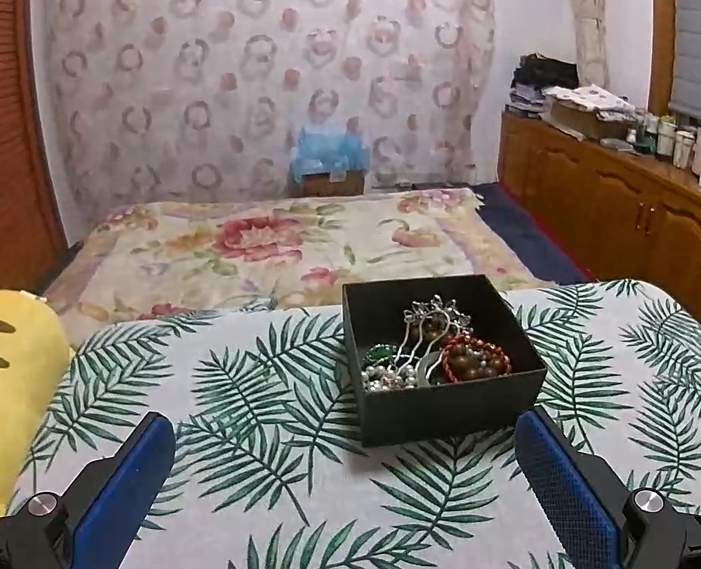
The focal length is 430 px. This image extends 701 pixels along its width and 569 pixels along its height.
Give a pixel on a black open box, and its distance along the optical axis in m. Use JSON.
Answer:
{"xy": [450, 415], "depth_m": 0.267}

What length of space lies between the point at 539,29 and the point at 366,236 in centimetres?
175.9

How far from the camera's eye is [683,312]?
39.9 centimetres

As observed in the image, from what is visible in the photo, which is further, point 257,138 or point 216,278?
point 257,138

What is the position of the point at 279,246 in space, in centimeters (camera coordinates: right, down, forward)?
(-19.9, -10.6, 117.3)

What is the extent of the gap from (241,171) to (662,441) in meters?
2.093

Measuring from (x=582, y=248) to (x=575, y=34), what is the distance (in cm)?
119.3

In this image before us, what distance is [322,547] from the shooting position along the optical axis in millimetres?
213

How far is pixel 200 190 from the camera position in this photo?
6.738 ft

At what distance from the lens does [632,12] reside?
1407 millimetres

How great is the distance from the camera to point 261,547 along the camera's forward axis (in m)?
0.212

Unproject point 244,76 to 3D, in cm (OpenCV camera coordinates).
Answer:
(-50.7, -100.9, 183.3)

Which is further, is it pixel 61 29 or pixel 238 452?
pixel 61 29

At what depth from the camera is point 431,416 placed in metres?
0.265

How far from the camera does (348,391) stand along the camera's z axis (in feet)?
1.064

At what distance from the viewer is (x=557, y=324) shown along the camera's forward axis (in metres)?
0.389

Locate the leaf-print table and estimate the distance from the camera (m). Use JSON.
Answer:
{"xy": [278, 550], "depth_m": 0.210}

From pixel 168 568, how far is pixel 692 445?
15.46 inches

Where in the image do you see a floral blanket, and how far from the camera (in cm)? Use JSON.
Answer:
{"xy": [292, 246], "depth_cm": 117.5}
